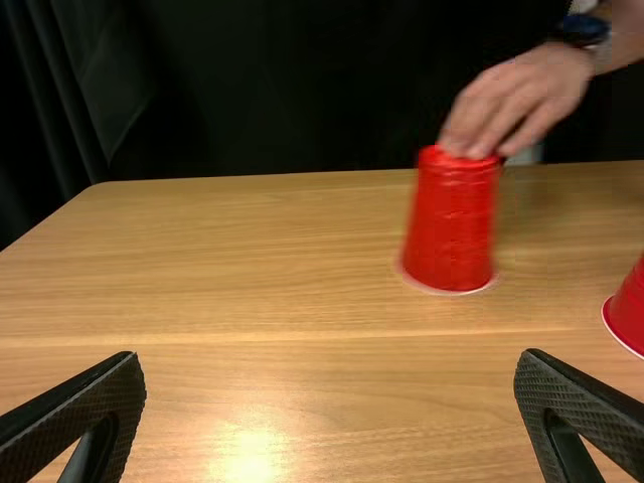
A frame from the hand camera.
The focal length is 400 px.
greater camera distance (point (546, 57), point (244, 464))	point (546, 57)
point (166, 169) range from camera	69.1 cm
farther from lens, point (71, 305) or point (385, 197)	point (385, 197)
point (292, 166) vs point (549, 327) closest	point (549, 327)
